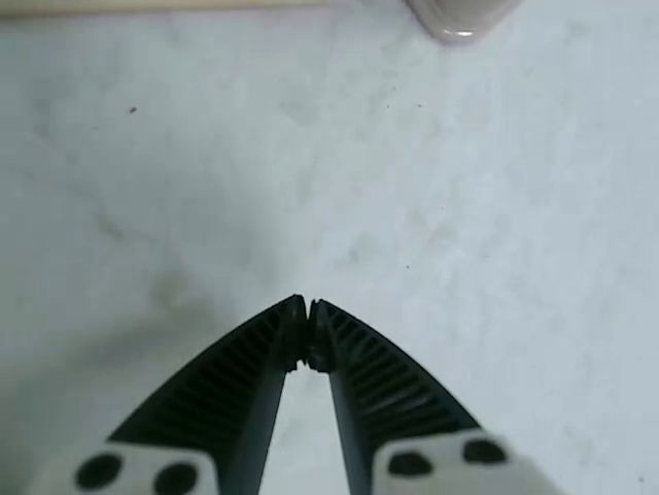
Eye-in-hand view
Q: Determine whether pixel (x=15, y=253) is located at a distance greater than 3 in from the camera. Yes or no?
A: Yes.
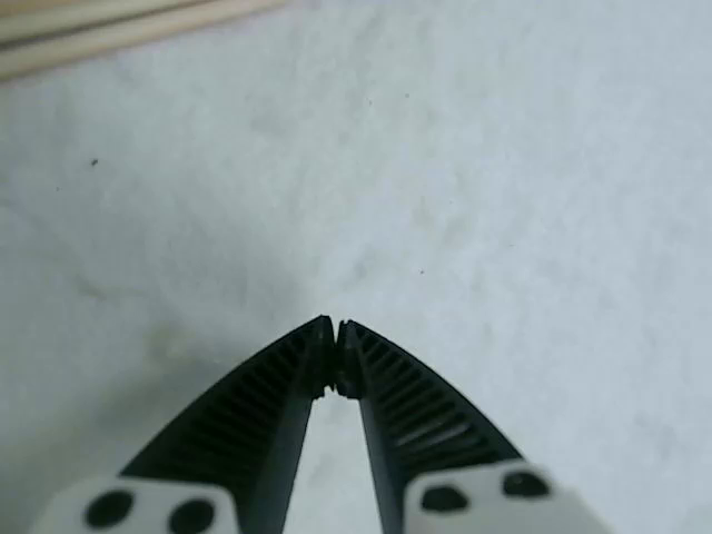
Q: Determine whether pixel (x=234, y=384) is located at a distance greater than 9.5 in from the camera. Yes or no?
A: No.
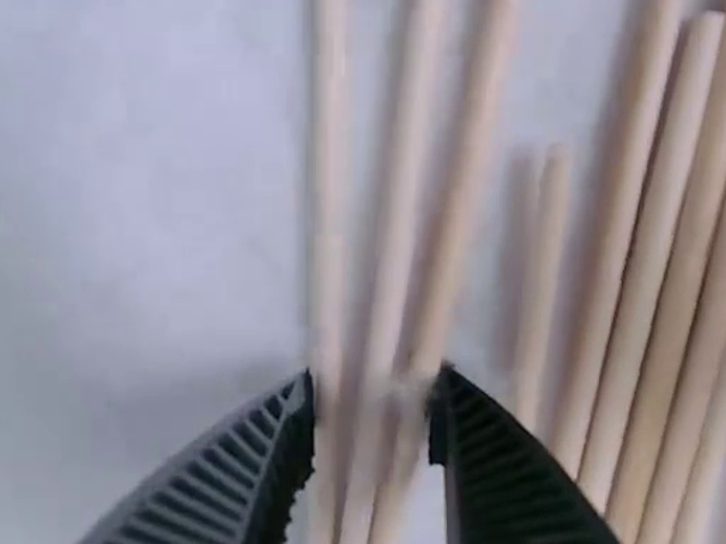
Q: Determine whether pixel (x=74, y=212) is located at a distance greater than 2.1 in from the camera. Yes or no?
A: Yes.
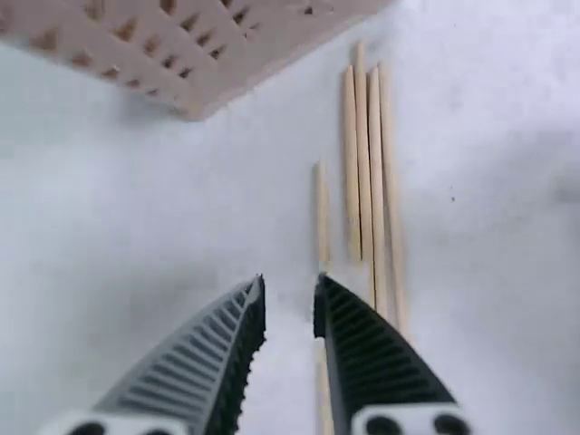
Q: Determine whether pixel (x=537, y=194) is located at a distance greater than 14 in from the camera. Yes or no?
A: No.
